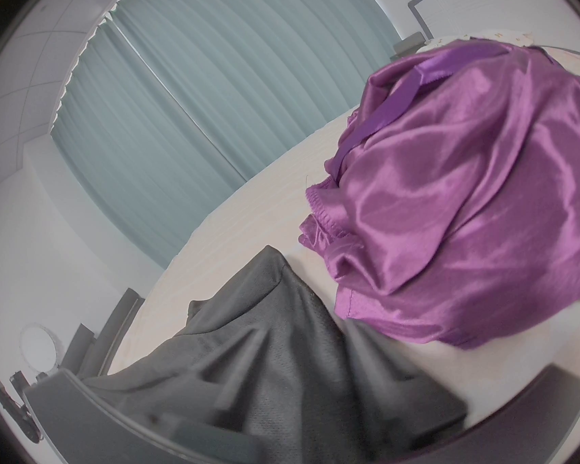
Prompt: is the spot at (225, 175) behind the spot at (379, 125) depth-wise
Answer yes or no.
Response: yes

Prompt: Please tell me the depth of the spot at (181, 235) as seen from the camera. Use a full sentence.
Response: The photo places the spot at (181, 235) at a depth of 177.3 cm.

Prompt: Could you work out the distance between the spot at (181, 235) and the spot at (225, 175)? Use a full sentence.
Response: The distance from the spot at (181, 235) to the spot at (225, 175) is 89.4 cm.

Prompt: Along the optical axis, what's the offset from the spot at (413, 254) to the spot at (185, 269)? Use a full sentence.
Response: The spot at (185, 269) is more remote from the camera than the spot at (413, 254) by 42.7 cm.

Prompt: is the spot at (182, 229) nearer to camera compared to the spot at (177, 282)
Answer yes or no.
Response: no

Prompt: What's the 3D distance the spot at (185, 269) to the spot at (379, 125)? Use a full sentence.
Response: As the crow flies, the spot at (185, 269) to the spot at (379, 125) is 55.2 cm.

